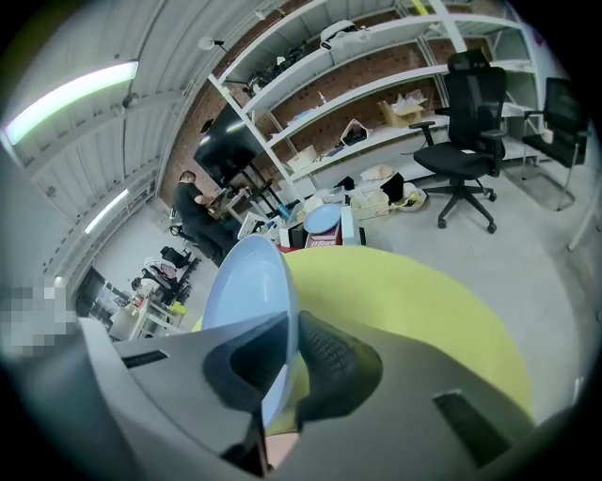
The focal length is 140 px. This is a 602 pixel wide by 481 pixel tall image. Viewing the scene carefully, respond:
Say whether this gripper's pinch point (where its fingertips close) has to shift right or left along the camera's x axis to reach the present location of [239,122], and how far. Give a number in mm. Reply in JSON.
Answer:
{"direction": "left", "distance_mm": 653}

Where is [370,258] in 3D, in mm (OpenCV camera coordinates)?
(101, 22, 186)

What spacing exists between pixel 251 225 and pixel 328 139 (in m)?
1.439

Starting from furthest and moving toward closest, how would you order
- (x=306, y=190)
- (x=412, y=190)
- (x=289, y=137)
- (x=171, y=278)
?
(x=171, y=278), (x=306, y=190), (x=289, y=137), (x=412, y=190)

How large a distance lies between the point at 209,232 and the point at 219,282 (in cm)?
167.7

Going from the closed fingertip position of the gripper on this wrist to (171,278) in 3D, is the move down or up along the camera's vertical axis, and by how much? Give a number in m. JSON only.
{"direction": "down", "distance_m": 0.716}

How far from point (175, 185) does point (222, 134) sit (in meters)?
2.662

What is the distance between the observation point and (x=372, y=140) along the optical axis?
3.090ft

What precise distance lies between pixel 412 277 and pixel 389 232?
1051mm

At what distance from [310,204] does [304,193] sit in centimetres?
85.5

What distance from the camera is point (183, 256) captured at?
358.7 cm

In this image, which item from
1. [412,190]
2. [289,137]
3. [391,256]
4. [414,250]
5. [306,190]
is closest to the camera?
[391,256]

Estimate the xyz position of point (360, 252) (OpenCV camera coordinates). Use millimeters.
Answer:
(94, 14, 203)

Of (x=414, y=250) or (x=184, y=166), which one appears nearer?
(x=414, y=250)

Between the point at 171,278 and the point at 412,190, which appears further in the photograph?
the point at 171,278

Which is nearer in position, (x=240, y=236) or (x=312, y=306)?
(x=312, y=306)

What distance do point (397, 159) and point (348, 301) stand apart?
1.941 m

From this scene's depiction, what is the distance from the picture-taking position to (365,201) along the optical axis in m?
1.251

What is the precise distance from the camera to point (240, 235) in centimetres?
117.9

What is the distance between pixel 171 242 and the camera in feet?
11.820

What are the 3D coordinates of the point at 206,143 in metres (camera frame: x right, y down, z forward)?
(-1.235, -1.349, 1.478)

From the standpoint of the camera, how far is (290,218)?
4.876 ft

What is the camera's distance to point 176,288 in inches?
95.19

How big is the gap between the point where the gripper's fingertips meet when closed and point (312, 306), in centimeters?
8.8

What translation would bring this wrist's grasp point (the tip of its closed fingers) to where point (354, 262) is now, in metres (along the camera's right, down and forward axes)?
(0.088, -0.025, 0.091)

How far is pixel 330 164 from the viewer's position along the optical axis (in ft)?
5.736

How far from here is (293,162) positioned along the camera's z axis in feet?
4.441
